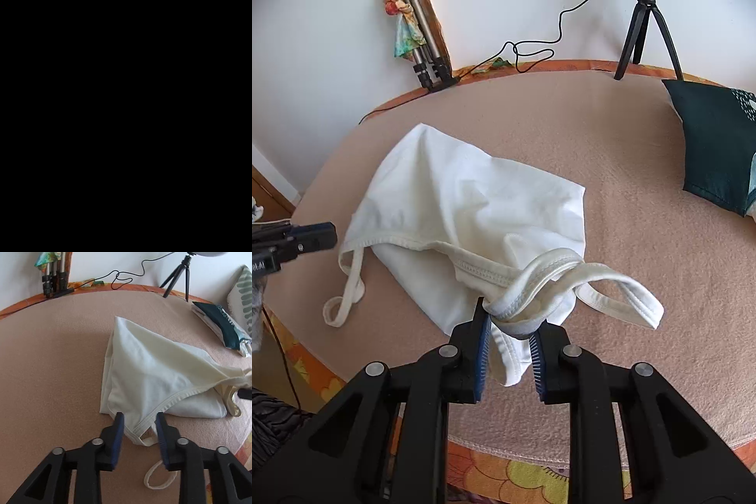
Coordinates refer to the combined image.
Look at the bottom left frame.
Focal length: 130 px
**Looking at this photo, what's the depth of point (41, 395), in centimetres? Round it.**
16 cm.

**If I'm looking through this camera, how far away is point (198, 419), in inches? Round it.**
7 in.

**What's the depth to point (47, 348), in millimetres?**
205 mm.

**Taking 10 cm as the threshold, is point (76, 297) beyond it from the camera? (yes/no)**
Yes.

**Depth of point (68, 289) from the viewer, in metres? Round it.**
0.32 m.

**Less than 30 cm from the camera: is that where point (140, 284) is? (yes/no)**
No.

